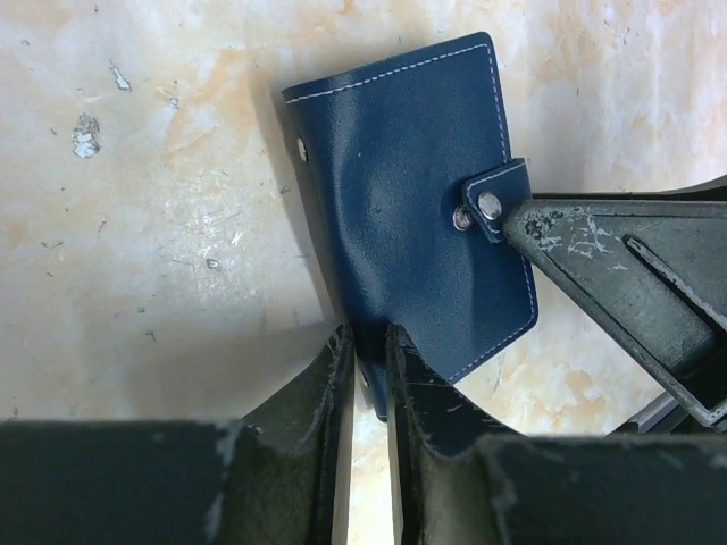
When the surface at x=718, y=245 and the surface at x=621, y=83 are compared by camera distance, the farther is the surface at x=621, y=83.
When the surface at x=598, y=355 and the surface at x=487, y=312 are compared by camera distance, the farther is the surface at x=598, y=355.
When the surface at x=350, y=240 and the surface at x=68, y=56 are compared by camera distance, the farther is the surface at x=350, y=240.
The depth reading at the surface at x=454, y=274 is 6 inches.
